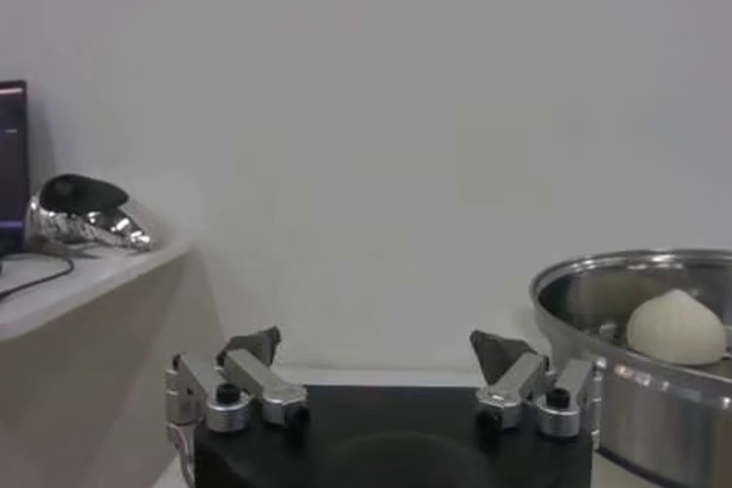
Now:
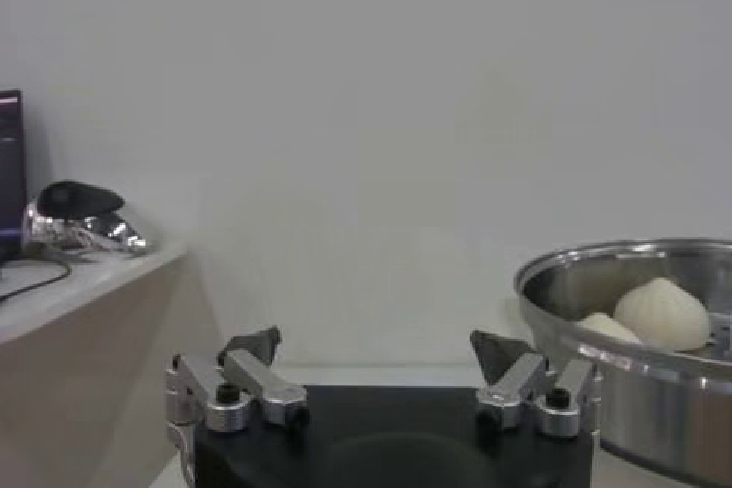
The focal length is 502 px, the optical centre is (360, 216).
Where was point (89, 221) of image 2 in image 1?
[92, 215]
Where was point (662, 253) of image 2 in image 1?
[679, 264]
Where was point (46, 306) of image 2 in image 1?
[49, 303]
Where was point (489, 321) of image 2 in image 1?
[499, 327]
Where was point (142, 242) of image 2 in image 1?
[146, 238]
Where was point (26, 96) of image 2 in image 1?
[31, 87]
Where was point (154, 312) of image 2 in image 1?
[156, 308]
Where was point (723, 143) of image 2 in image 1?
out of view
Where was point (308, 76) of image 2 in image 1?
[318, 74]
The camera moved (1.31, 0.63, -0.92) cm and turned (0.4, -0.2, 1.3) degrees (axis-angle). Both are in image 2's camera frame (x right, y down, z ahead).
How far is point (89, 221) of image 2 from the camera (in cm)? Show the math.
Same point in image 1: (92, 215)
Lens distortion: small
Corrected for the turn = (92, 215) rotated by (-0.4, 0.2, -1.3) degrees = (94, 225)
Shift in x = 94 − 89 = 5 px, too small to triangulate
Depth ≈ 72.5 cm
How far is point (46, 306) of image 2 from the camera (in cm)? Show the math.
Same point in image 1: (49, 303)
Lens distortion: small
Corrected for the turn = (49, 303) rotated by (-0.4, 0.2, -1.3) degrees = (53, 313)
Shift in x = 53 − 46 = 7 px, too small to triangulate
Depth ≈ 52.3 cm
